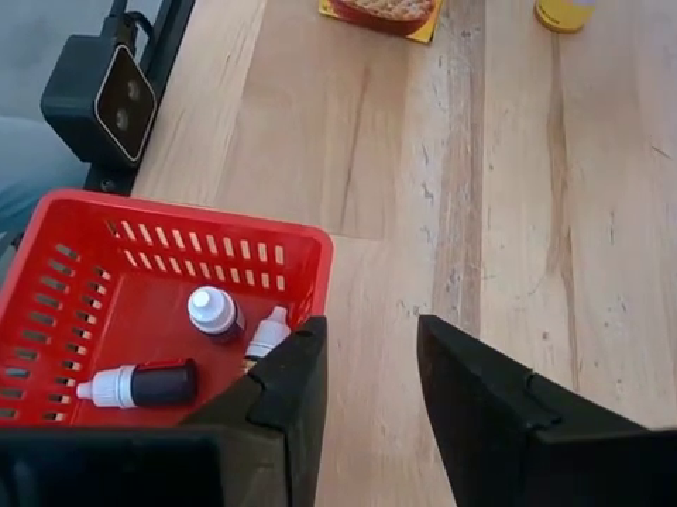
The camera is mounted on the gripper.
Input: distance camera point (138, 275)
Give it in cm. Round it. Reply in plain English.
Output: Seen from the camera, point (138, 275) lies at a depth of 22 cm.
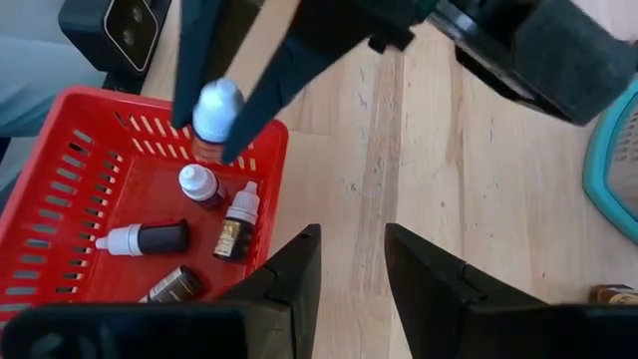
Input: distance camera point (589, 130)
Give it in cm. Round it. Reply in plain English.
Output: Seen from the camera, point (589, 130) lies at a depth of 25 cm.
